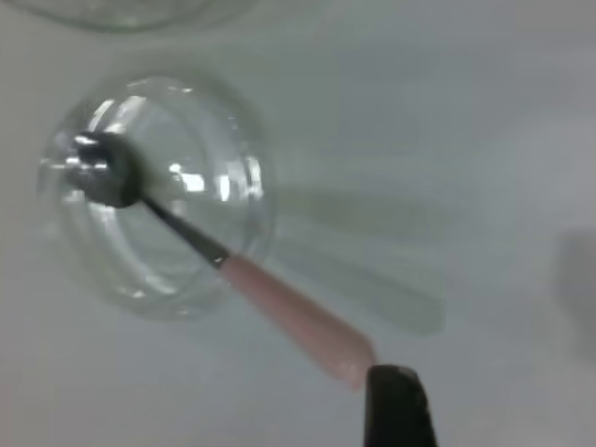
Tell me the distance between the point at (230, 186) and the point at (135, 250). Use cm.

4.9 cm

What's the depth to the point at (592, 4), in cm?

21.8 cm

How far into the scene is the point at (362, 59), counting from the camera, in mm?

247 mm

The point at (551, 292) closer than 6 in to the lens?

no

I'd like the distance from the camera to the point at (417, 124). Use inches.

9.5 in

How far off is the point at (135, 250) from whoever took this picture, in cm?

29.4 cm

